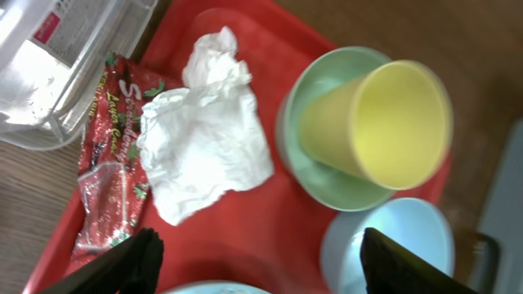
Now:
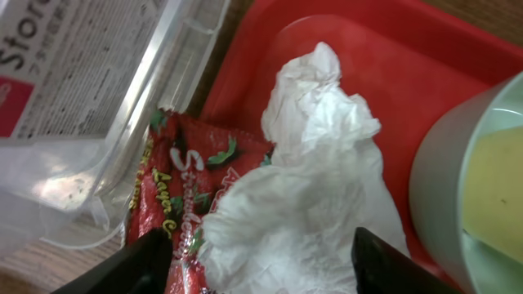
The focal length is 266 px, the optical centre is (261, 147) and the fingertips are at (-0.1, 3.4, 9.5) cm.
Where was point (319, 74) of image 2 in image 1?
[222, 47]
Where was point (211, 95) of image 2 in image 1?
[147, 52]
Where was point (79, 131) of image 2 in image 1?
[63, 56]
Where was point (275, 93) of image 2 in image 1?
[192, 56]
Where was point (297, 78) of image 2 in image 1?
[207, 47]
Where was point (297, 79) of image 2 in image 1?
[208, 48]
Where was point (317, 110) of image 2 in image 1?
[216, 66]
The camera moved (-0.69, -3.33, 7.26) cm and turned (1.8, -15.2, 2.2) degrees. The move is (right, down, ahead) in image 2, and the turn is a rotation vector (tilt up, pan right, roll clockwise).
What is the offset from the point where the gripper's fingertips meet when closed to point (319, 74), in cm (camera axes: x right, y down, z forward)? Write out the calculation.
Match in image 1: (222, 47)
Lens distortion: small
Corrected for the turn = (222, 47) rotated by (-1.8, 15.2, -2.2) degrees = (289, 57)
Parallax in x = 289 - 319 = -30 px
Pixels from centre = 289 - 261 = 28 px
Depth = (focal length * move right - pixels from centre * move ahead) / parallax = (266 * (-0.69) - 28 * 7.26) / (-30) = (-183.54 - 203.28) / (-30) = -386.82 / (-30) = 12.9 cm
Right of the camera = (x - centre x) * depth / focal length = (319 - 261) * 12.9 / 266 = 2.8 cm
Down from the camera = (y - centre y) * depth / focal length = (74 - 147) * 12.9 / 266 = -3.5 cm
Offset = (right, down, depth) - fingertips = (2.8, -3.5, 12.9) - (-0.1, 3.4, 9.5) = (2.9, -6.9, 3.4) cm
Between the fingers? no
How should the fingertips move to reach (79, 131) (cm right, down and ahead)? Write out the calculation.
Match in image 1: (63, 56)
Lens distortion: small
Corrected for the turn = (63, 56) rotated by (-1.8, 15.2, -2.2) degrees = (155, 82)
Parallax in x = 155 - 79 = 76 px
Pixels from centre = 155 - 261 = -106 px
Depth = (focal length * move right - pixels from centre * move ahead) / parallax = (266 * (-0.69) - (-106) * 7.26) / 76 = (-183.54 - (-769.56)) / 76 = 586.02 / 76 = 7.7 cm
Right of the camera = (x - centre x) * depth / focal length = (79 - 261) * 7.7 / 266 = -5.3 cm
Down from the camera = (y - centre y) * depth / focal length = (131 - 147) * 7.7 / 266 = -0.5 cm
Offset = (right, down, depth) - fingertips = (-5.3, -0.5, 7.7) - (-0.1, 3.4, 9.5) = (-5.2, -3.9, -1.8) cm
Between the fingers? no
